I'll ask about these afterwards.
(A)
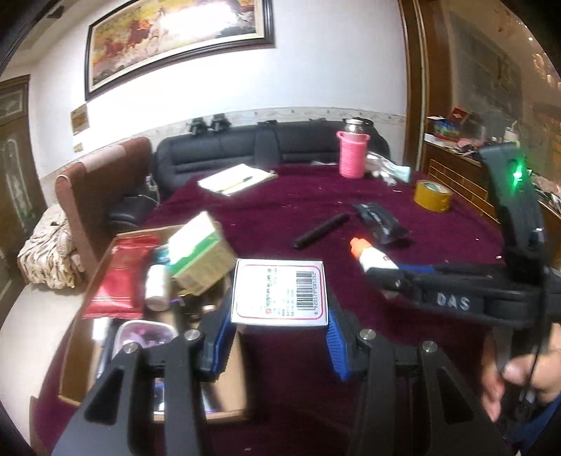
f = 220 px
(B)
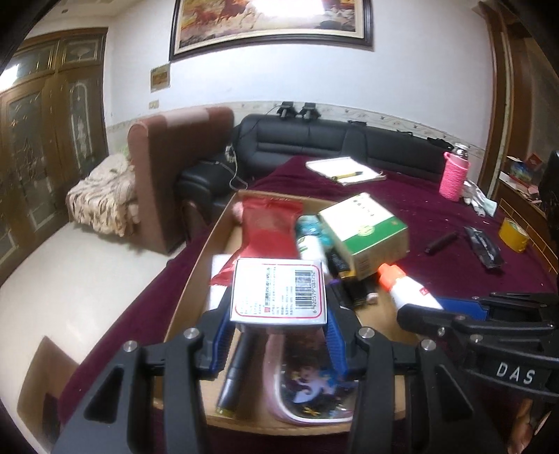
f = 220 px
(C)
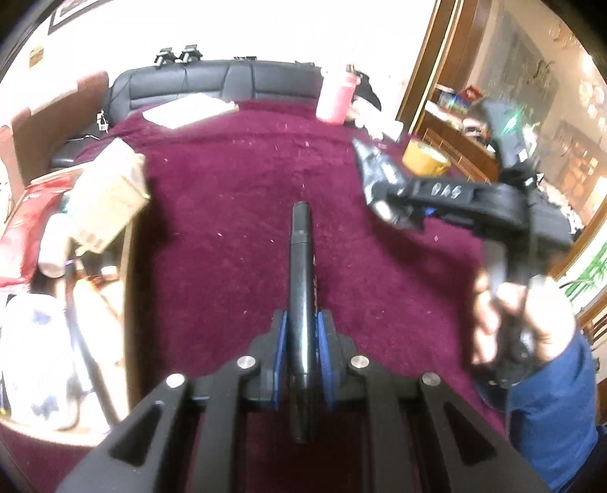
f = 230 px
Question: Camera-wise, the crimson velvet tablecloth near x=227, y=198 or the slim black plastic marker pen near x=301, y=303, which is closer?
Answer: The slim black plastic marker pen

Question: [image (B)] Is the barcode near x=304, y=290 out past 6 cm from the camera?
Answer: Yes

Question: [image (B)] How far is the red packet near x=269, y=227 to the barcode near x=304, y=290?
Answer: 12.8 cm

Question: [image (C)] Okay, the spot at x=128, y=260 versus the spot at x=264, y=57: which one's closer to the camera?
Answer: The spot at x=128, y=260

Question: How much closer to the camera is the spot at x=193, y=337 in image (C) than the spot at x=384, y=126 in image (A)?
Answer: 144.6 cm

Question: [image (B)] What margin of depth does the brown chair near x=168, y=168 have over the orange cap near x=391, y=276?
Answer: 99.2 cm

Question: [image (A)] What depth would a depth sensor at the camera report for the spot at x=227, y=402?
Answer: 14.8 cm

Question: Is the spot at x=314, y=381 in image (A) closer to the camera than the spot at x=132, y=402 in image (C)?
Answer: No

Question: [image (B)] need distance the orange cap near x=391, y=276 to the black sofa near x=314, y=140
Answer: 145.3 cm

